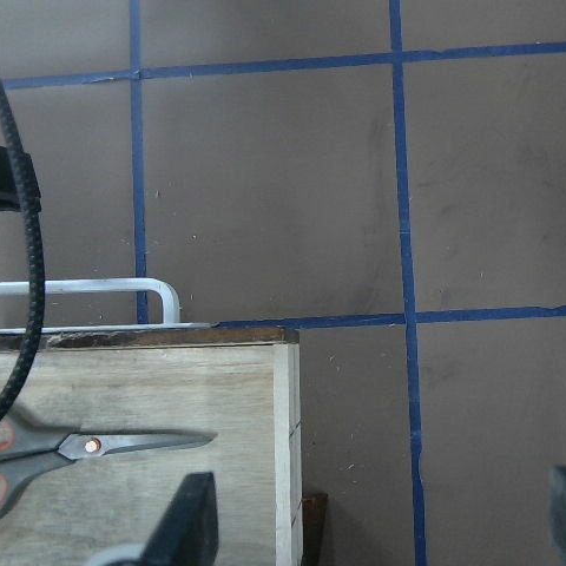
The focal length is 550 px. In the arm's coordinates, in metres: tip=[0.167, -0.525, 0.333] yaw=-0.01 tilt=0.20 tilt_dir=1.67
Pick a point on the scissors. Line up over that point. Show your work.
Scissors: at (31, 451)
Going straight down, the gripper lands at: (364, 383)
Offset right in the picture ≈ -0.227 m
Offset up in the picture ≈ -0.030 m
Picture right, in the arm's axes = (cos(yaw), sin(yaw)) = (cos(-0.01), sin(-0.01)) = (1.000, -0.010)
Picture up, in the arm's axes = (-sin(yaw), cos(yaw)) = (0.010, 1.000)
Move = offset right × picture right + offset up × picture up = -0.227 × (1.000, -0.010) + (-0.030) × (0.010, 1.000) = (-0.227, -0.028) m
New position = tip + move = (0.167, -0.525) + (-0.227, -0.028) = (-0.060, -0.553) m
Length of the move = √((-0.227)² + (-0.028)²) = 0.229 m
Already lined up (within 0.02 m)? 0.229 ≥ 0.02, so no
